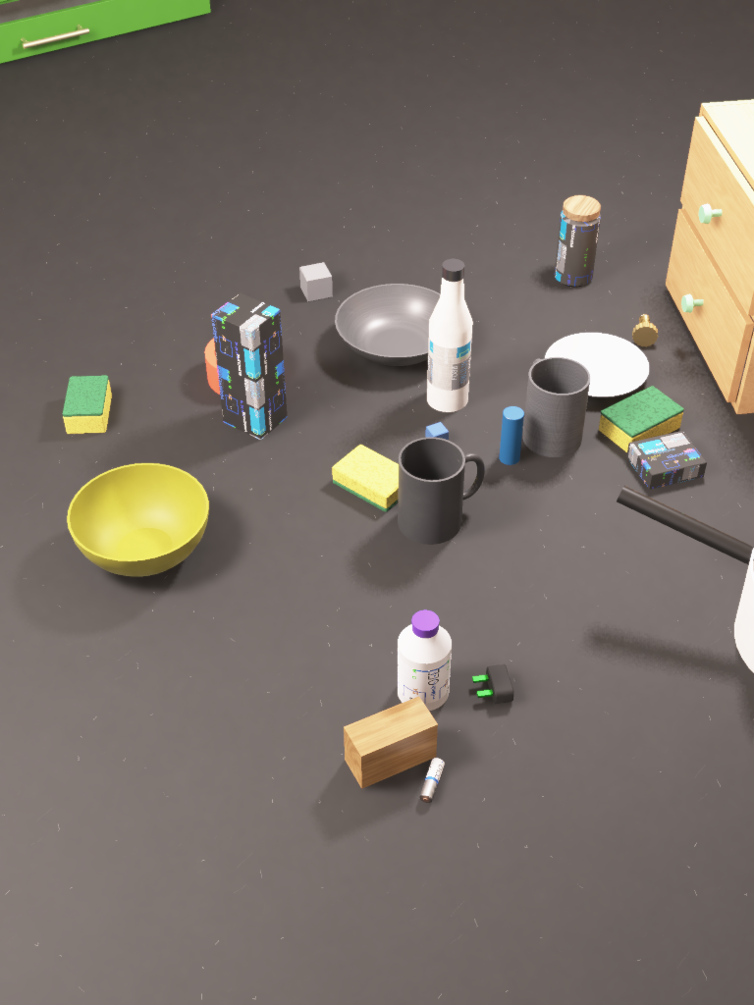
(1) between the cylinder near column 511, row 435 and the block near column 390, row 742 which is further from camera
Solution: Comparing the block near column 390, row 742 and the cylinder near column 511, row 435, the more distant object is the cylinder.
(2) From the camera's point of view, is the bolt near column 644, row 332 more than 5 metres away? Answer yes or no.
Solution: no
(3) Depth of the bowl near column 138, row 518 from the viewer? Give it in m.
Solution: From where the picture was taken, the bowl near column 138, row 518 is about 1.71 metres away.
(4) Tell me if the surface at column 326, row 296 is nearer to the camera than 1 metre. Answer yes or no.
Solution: no
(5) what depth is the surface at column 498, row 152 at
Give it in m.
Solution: In camera coordinates, the surface at column 498, row 152 has a depth of 2.42 metres.
